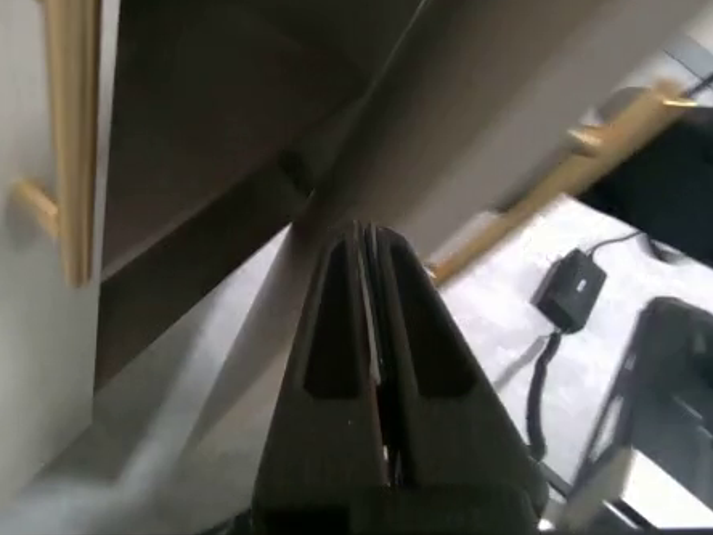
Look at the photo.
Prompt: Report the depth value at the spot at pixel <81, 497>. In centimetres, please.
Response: Maybe 59.9 cm.

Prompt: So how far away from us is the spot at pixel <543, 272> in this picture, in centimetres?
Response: Somewhere near 112.3 cm.

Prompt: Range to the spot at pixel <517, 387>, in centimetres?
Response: Close to 95.1 cm.

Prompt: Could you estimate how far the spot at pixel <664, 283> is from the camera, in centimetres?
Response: About 135.1 cm.

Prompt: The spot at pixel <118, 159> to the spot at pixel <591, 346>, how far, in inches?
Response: It comes to 39.3 in.

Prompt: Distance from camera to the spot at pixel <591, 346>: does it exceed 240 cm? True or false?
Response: False

